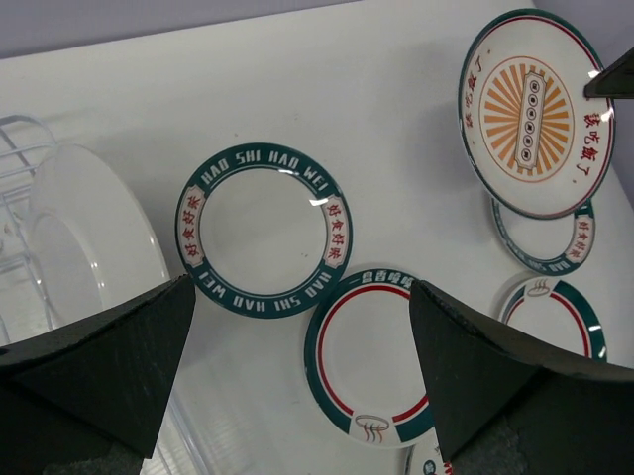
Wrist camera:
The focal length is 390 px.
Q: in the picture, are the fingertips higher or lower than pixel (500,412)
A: higher
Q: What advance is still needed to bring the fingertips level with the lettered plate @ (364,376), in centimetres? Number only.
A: 8.3
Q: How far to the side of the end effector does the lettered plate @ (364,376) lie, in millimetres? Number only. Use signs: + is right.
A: 61
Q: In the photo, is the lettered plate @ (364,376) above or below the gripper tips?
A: below
